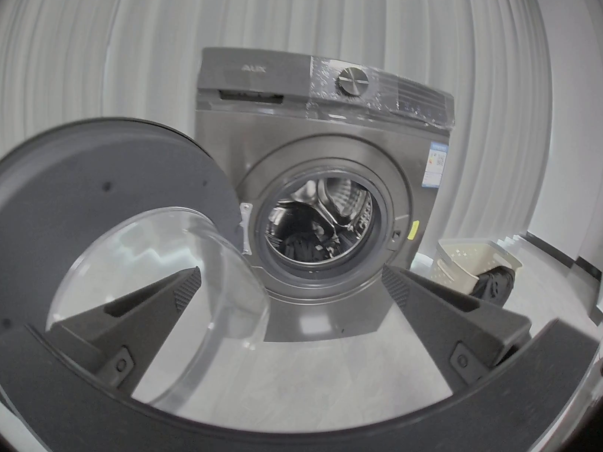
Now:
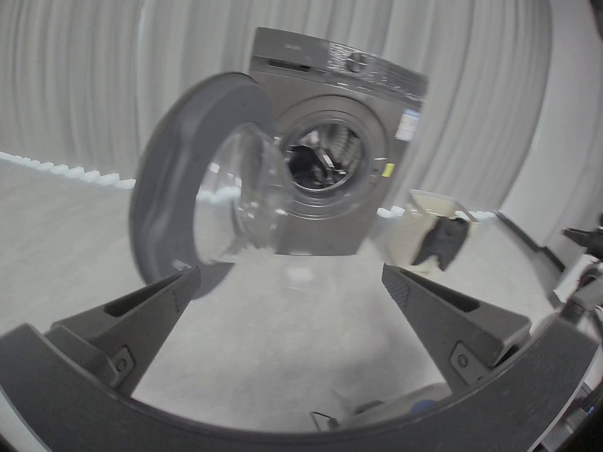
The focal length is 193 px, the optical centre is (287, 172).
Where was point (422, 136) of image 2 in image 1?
[446, 168]
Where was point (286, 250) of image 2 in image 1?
[284, 337]
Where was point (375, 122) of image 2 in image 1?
[390, 166]
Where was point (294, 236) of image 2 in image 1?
[292, 324]
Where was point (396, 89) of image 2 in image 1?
[414, 115]
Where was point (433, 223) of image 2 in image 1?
[474, 286]
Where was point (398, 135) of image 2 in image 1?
[425, 181]
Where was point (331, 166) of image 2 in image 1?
[336, 223]
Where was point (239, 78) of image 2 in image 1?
[92, 132]
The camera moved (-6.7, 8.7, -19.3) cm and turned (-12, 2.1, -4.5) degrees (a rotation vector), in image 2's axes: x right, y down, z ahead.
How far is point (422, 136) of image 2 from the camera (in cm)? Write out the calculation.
Match in image 1: (446, 168)
Lens distortion: too large to triangulate
Estimated depth ≈ 106.0 cm
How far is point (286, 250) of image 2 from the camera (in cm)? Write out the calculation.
Match in image 1: (284, 337)
Lens distortion: too large to triangulate
Estimated depth ≈ 81.4 cm
